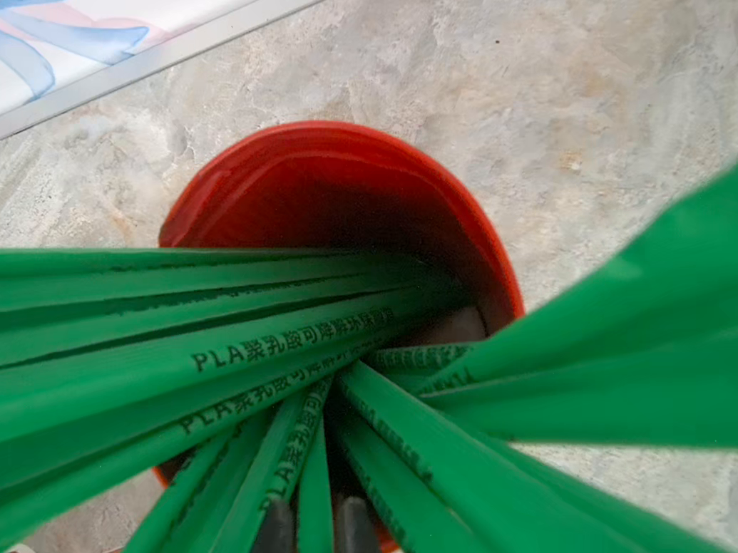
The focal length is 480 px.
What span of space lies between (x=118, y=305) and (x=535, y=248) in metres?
0.213

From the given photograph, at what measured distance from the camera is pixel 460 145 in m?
0.279

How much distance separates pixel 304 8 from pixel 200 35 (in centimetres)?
7.9

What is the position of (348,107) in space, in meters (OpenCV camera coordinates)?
(-0.015, -0.100, 0.298)

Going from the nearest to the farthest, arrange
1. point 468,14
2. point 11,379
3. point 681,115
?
point 11,379 < point 681,115 < point 468,14

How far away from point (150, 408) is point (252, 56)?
0.920 ft

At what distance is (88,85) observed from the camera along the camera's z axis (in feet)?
1.137

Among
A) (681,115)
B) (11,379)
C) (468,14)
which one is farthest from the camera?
(468,14)

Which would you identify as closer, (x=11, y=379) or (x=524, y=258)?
(x=11, y=379)

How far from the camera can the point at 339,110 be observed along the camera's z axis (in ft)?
0.981

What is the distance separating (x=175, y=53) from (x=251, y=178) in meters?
0.248

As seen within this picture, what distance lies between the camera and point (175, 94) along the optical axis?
0.327 m

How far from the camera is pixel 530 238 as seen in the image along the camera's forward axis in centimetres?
26.3

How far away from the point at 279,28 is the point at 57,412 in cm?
29.9

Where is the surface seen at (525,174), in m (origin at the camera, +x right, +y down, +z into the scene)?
(0.084, -0.053, 0.269)

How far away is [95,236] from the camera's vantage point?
0.321 meters

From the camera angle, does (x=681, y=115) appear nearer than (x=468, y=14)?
Yes

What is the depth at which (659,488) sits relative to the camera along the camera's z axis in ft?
0.763

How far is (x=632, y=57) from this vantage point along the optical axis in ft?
0.885

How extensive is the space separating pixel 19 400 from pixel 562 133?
26.9 cm

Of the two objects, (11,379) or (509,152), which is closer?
(11,379)

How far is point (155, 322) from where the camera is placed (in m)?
0.106

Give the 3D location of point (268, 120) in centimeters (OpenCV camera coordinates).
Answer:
(-6.8, -9.7, 30.9)
